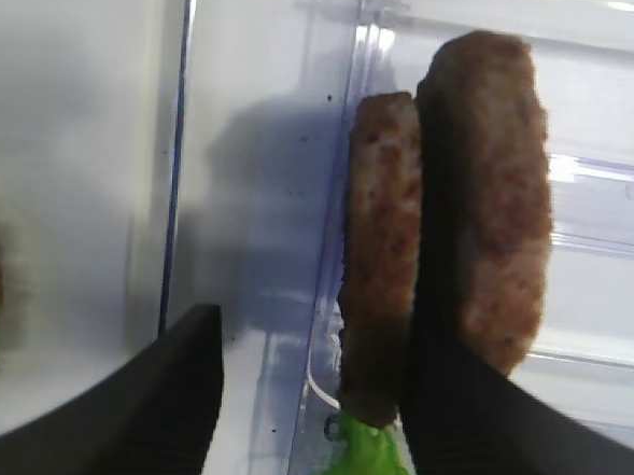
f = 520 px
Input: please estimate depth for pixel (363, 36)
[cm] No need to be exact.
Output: 18 centimetres
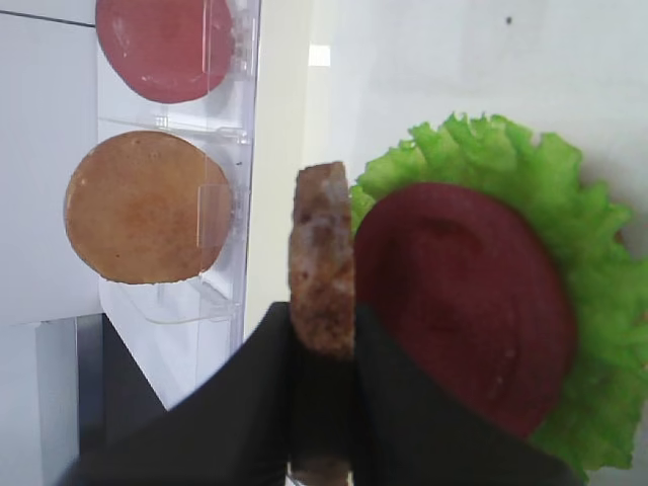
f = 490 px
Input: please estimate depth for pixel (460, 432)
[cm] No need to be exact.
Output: 7 centimetres
